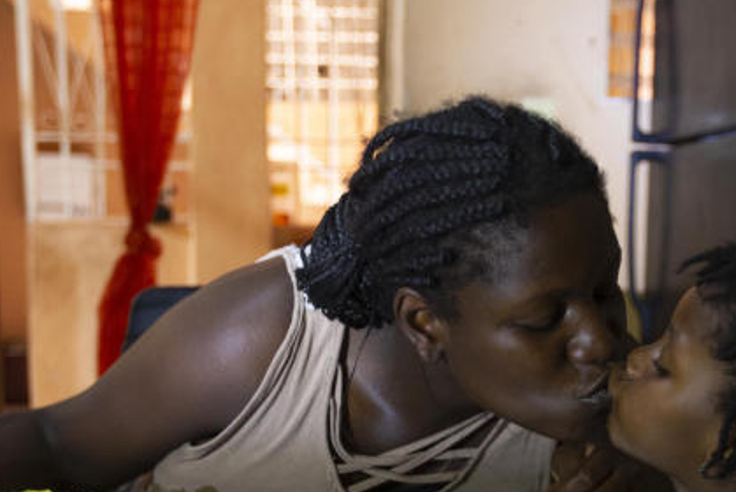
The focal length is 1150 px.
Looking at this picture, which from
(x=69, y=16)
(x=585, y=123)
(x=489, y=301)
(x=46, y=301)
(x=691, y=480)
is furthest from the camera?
(x=69, y=16)

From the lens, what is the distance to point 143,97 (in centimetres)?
411

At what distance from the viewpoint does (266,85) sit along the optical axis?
5.55m

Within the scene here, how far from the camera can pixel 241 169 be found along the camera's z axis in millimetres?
5535

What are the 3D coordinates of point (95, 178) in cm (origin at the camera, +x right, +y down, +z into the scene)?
(-131, -31, 591)

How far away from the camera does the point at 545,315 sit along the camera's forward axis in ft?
4.23

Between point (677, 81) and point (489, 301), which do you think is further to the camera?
point (677, 81)

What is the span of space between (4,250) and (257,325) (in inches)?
217

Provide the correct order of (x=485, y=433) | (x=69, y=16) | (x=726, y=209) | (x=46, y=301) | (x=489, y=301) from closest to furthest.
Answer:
(x=489, y=301)
(x=485, y=433)
(x=726, y=209)
(x=46, y=301)
(x=69, y=16)

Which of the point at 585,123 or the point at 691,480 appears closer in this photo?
the point at 691,480

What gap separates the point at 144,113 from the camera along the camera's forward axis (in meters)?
4.11

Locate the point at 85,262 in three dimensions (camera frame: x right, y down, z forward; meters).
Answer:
(-1.29, 0.09, 5.53)

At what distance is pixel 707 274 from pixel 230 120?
4512mm

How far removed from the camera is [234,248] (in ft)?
18.1

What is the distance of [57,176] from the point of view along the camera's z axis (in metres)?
5.84

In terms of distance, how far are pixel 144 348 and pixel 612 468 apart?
0.65 m

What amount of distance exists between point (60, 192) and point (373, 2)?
6.53ft

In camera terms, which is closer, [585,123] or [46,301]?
[585,123]

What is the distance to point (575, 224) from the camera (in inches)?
51.6

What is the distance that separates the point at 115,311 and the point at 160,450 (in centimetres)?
245

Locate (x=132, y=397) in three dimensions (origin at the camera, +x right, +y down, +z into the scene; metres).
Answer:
(-0.31, 0.20, 1.57)

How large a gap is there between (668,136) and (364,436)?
5.98ft

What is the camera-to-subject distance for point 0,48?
6720 millimetres
